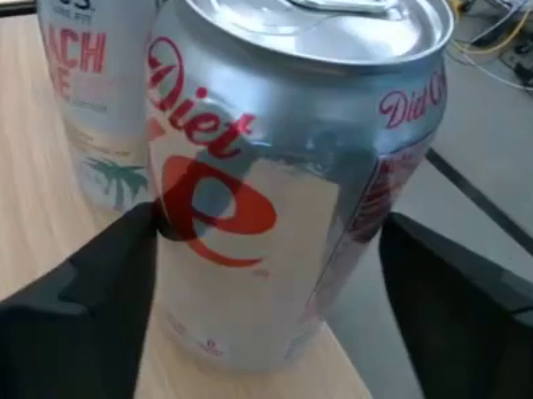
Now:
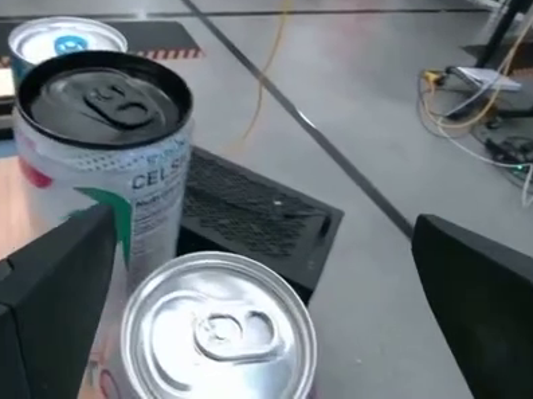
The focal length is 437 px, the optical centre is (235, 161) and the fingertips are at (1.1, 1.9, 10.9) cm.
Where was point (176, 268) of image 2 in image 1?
out of view
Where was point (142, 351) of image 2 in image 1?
[208, 0]
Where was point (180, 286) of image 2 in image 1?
out of view
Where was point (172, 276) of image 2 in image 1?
out of view
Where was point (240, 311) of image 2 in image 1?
out of view
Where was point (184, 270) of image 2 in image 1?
out of view
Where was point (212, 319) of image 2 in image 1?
out of view
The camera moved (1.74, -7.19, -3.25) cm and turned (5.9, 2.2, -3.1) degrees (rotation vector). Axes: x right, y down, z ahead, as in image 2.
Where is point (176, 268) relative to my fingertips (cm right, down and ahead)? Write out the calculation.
Same point in image 1: out of view, so can't triangulate
Estimated depth: about 13.7 cm
Right of the camera = (x - centre x) * depth / focal length = (176 - 235) * 13.7 / 437 = -1.8 cm
Down from the camera = (y - centre y) * depth / focal length = (268 - 161) * 13.7 / 437 = 3.4 cm
From the fingertips = (right, down, depth) - fingertips = (-1.8, 3.4, 13.7) - (1.1, 1.9, 10.9) = (-2.9, 1.5, 2.8) cm
Would the fingertips close on that exact spot? no
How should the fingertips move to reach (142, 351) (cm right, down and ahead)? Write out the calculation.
Same point in image 1: (208, 0)
Lens distortion: small
Without the rotation = (208, 0) rotated by (-5.9, -2.2, 3.1) degrees = (200, 47)
Shift in y = 47 - 351 = -304 px
Pixels from centre = 47 - 161 = -114 px
Depth = (focal length * move down - pixels from centre * move ahead) / shift = (437 * (-7.19) - (-114) * (-3.25)) / (-304) = (-3142.03 - 370.5) / (-304) = -3512.53 / (-304) = 11.6 cm
Right of the camera = (x - centre x) * depth / focal length = (142 - 235) * 11.6 / 437 = -2.5 cm
Down from the camera = (y - centre y) * depth / focal length = (351 - 161) * 11.6 / 437 = 5.0 cm
From the fingertips = (right, down, depth) - fingertips = (-2.5, 5.0, 11.6) - (1.1, 1.9, 10.9) = (-3.6, 3.1, 0.7) cm
Would the fingertips close on that exact spot? no
